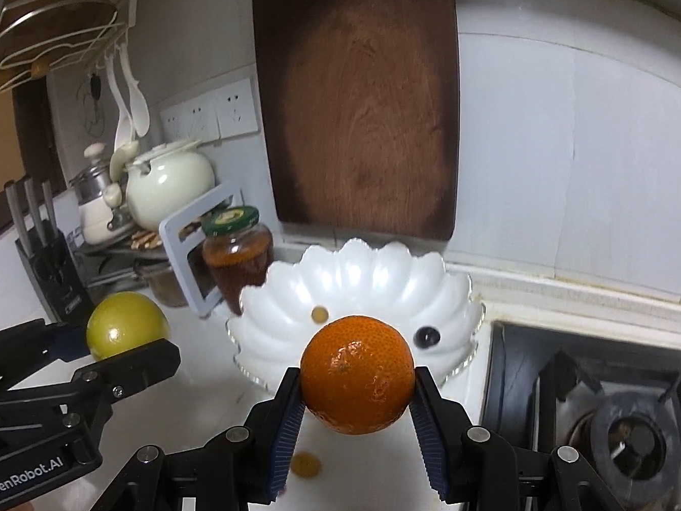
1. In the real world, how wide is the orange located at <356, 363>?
Approx. 0.041 metres.
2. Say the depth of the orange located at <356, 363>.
Approx. 0.102 metres.
